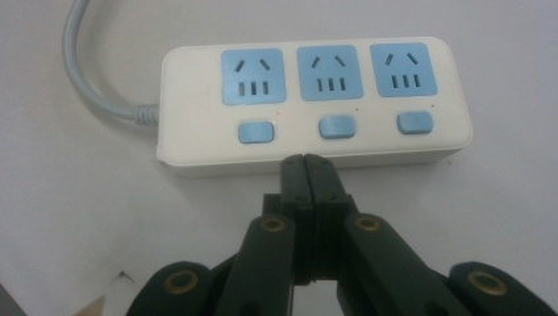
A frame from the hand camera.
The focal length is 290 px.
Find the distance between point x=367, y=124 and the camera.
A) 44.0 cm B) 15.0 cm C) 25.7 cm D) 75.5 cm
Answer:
B
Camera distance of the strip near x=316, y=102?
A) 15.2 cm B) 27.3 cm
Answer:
A
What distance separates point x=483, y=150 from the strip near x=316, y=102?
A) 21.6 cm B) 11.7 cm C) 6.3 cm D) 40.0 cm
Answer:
B
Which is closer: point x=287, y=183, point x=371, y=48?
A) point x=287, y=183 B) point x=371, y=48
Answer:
A
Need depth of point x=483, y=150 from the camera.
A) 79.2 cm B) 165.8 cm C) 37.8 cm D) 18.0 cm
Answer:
D
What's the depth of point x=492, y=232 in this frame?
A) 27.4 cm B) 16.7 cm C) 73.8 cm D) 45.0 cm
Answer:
B
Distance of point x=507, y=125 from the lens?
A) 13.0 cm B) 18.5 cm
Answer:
B
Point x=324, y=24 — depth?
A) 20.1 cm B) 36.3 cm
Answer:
A
